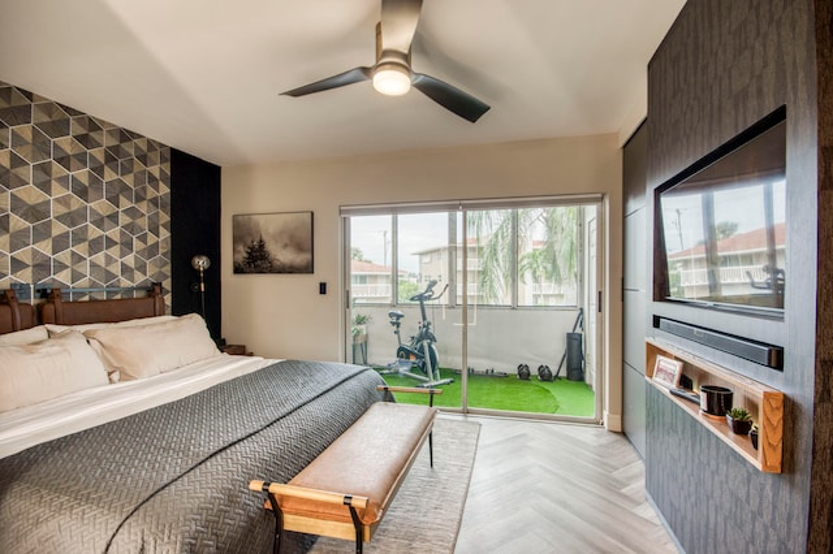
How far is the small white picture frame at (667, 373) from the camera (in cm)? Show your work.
Endpoints: (670, 357), (663, 386)
True span ~ 14.1 cm
Span in pixels = sqrt((670 - 663)**2 + (386 - 357)**2) = 30 px
Focal length ~ 380 px
Distance from the camera = focal length * true span / span in pixels = 380 * 14.1 / 30 = 178.6 cm
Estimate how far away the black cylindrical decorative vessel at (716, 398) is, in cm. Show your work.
Endpoints: (699, 400), (733, 400)
True span ~ 12.7 cm
Span in pixels = 733 - 699 = 34 px
Distance from the camera = focal length * true span / span in pixels = 380 * 12.7 / 34 = 141.9 cm
